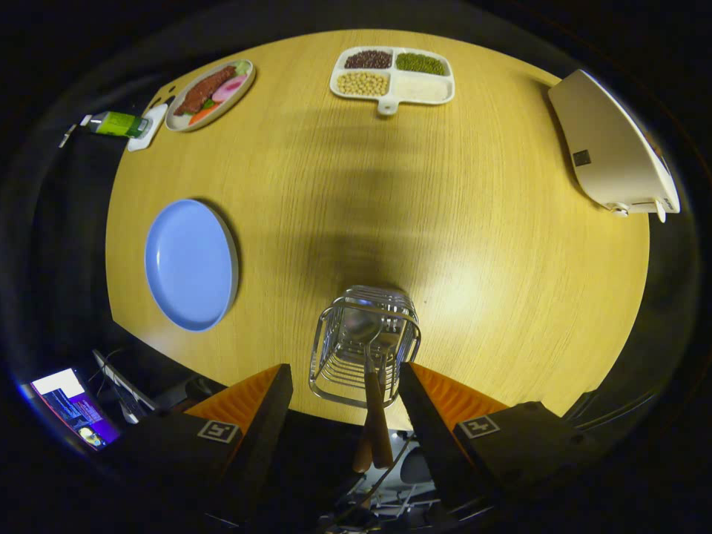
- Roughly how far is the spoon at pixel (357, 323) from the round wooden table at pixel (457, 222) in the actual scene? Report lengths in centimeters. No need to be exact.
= 17
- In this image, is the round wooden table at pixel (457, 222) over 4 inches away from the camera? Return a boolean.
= true
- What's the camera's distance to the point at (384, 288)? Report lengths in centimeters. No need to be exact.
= 26
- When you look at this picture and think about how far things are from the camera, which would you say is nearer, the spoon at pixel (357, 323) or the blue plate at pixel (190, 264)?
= spoon
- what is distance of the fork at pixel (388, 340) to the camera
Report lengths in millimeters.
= 252
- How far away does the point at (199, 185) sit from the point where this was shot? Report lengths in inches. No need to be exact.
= 12
